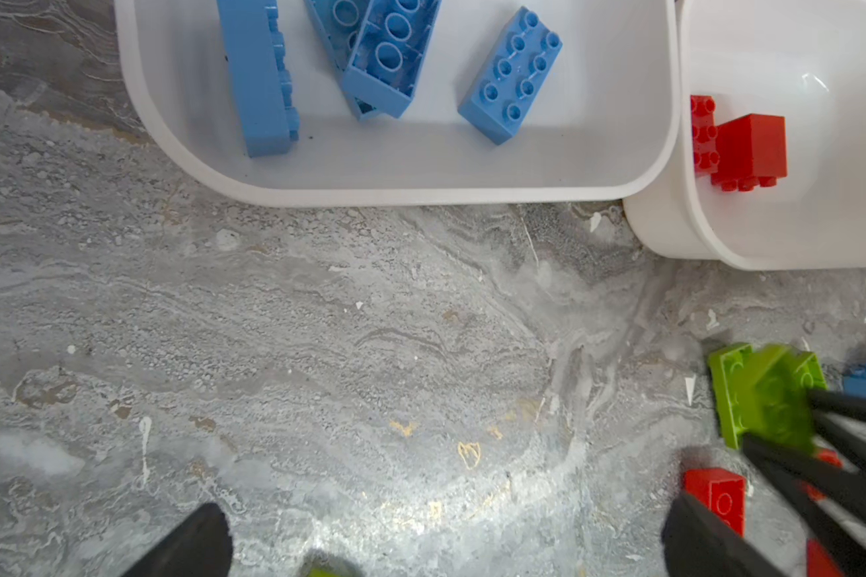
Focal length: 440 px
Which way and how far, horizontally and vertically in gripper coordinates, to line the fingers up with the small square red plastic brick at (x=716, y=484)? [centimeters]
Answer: right by 17.4 centimeters and down by 15.8 centimeters
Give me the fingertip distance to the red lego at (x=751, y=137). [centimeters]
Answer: roughly 30.3 centimeters
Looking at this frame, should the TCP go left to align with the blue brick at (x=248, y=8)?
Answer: yes
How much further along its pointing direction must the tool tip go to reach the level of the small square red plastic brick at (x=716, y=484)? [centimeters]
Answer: roughly 13.3 centimeters
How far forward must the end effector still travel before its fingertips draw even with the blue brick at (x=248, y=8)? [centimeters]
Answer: roughly 15.2 centimeters
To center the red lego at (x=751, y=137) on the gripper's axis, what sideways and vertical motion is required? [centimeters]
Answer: right by 19.7 centimeters and up by 2.9 centimeters
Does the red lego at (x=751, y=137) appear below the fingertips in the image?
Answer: no
